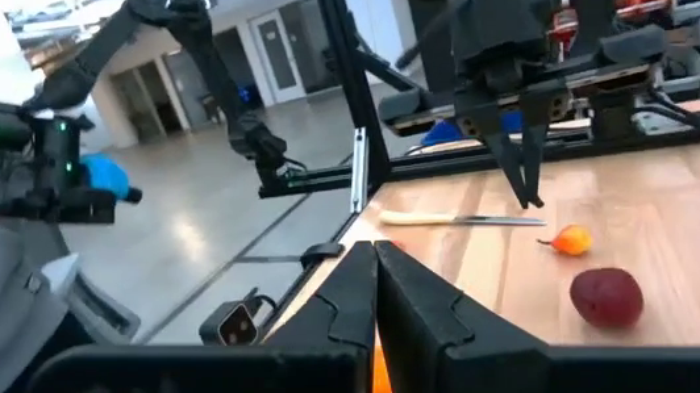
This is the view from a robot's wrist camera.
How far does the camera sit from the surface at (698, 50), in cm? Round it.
183 cm
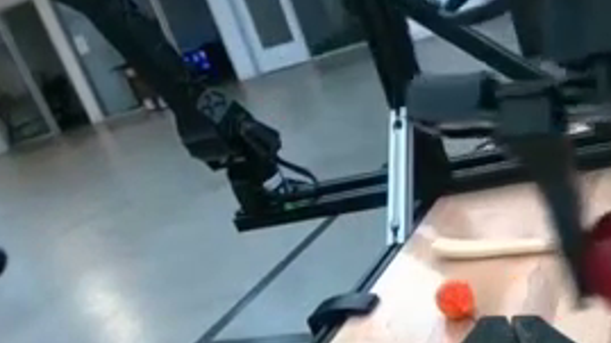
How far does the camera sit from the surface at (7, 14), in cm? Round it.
539 cm
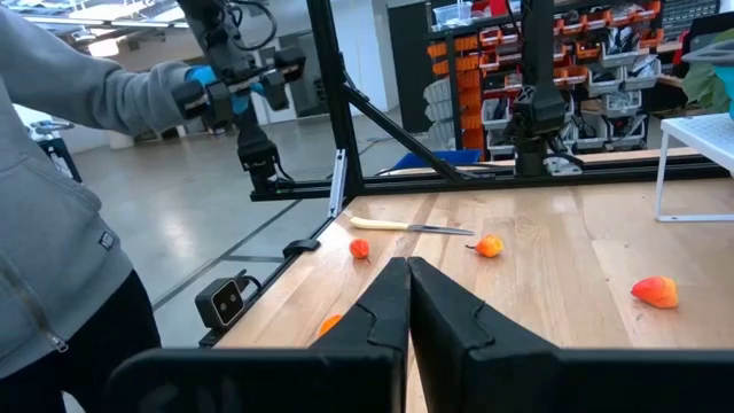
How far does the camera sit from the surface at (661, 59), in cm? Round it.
195 cm
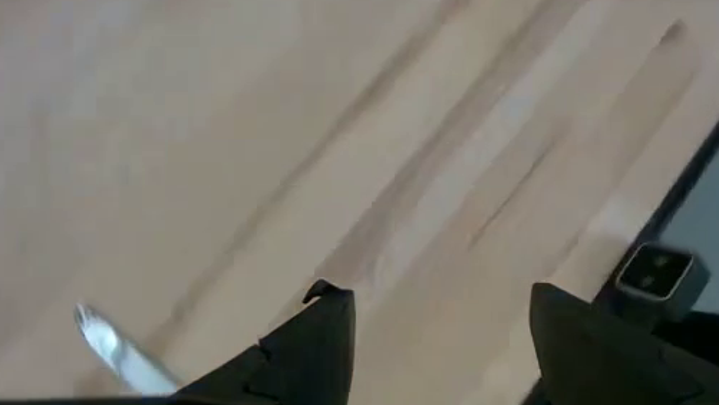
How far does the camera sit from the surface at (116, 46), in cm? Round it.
24 cm
